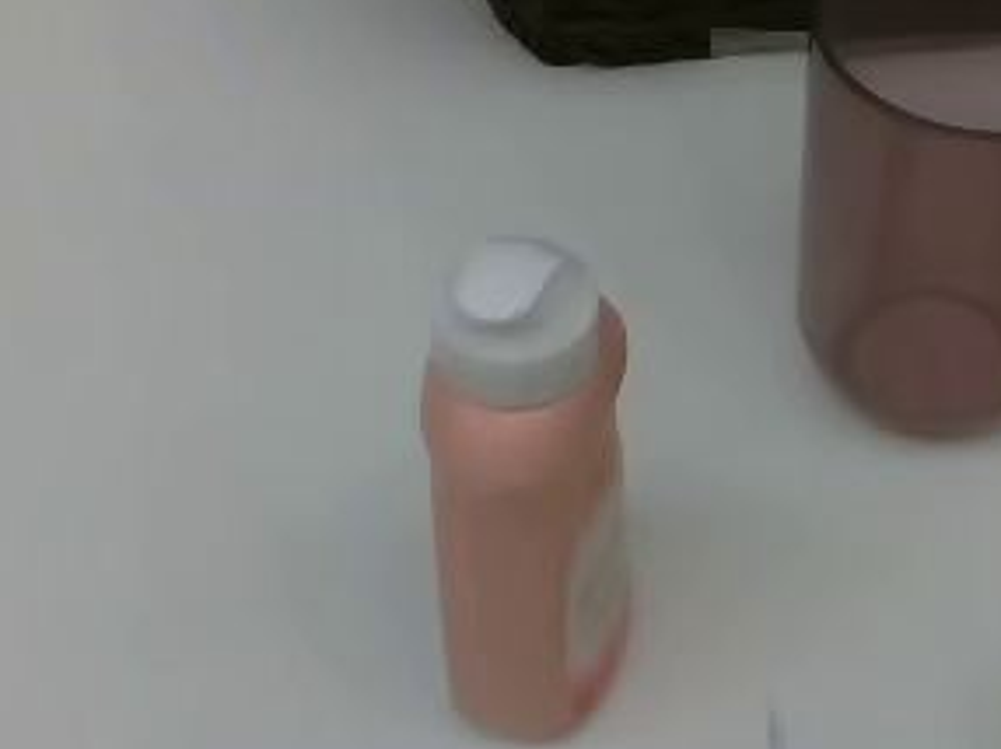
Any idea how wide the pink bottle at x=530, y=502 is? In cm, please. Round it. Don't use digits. Three centimetres.
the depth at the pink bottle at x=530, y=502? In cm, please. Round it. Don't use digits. Thirty-five centimetres.
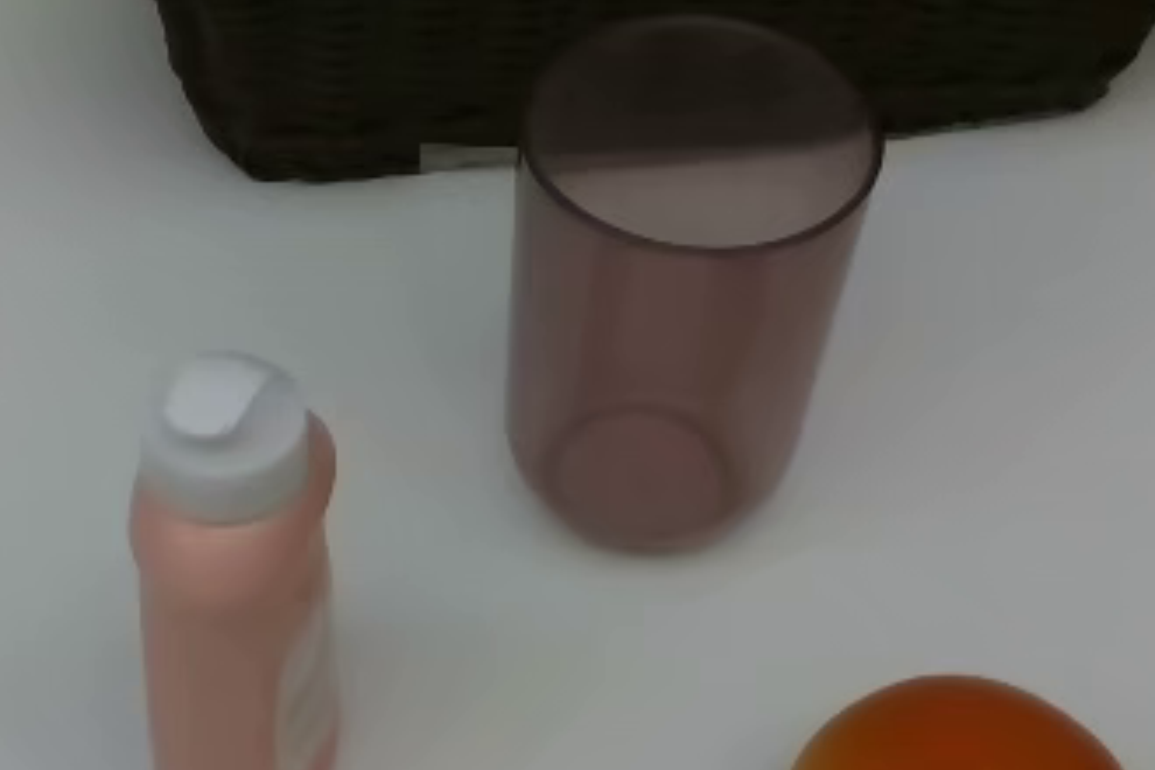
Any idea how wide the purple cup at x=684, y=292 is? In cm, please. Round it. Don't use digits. Six centimetres.
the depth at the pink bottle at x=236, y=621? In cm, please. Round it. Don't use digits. Thirty-five centimetres.
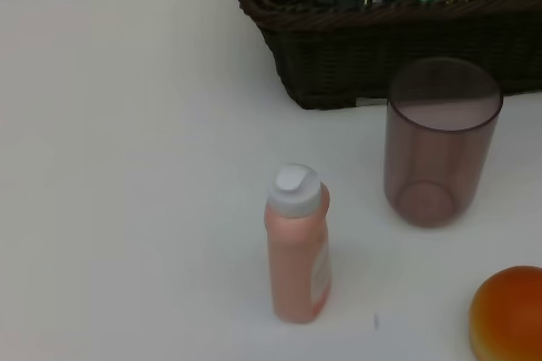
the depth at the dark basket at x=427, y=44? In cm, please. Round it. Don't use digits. Forty-eight centimetres.
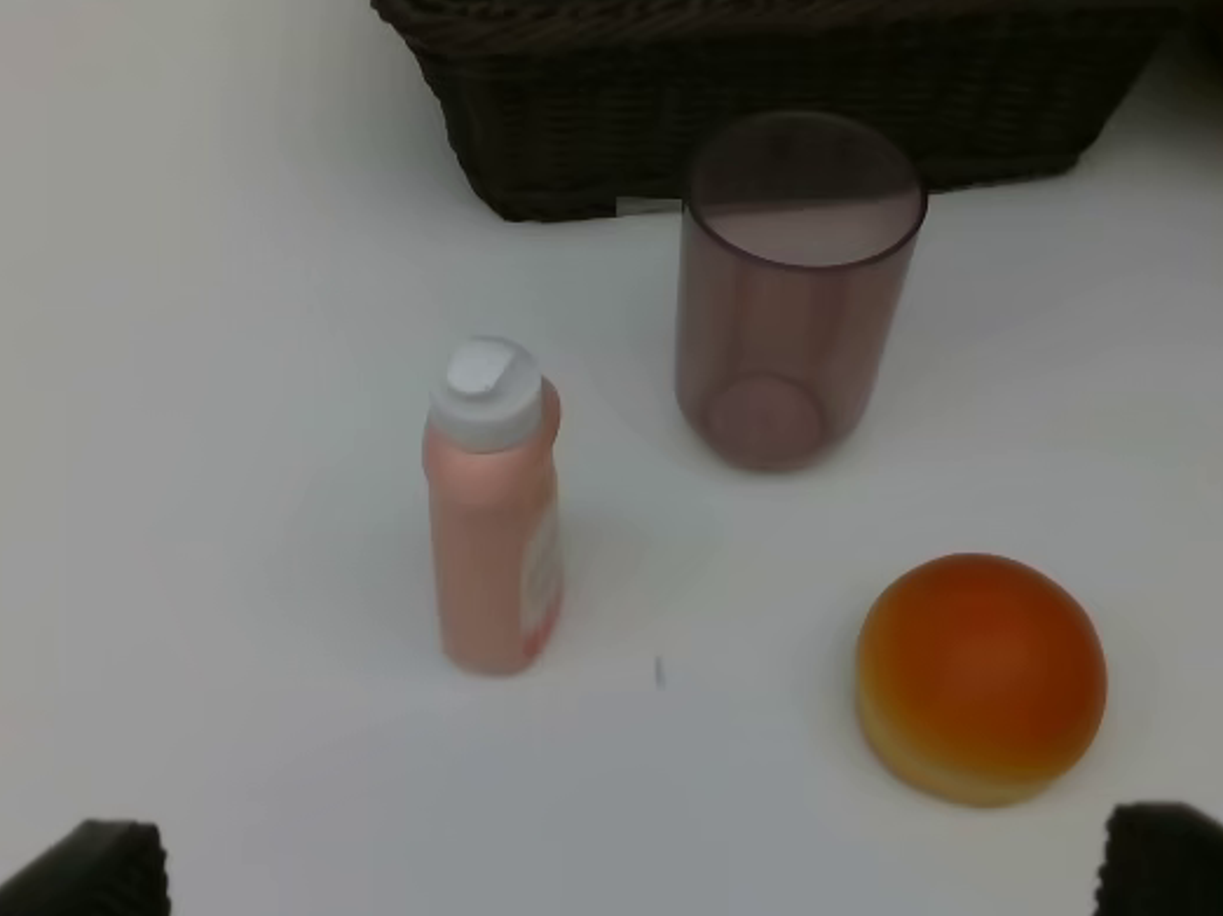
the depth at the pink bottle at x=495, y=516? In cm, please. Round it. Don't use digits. Thirty-five centimetres.
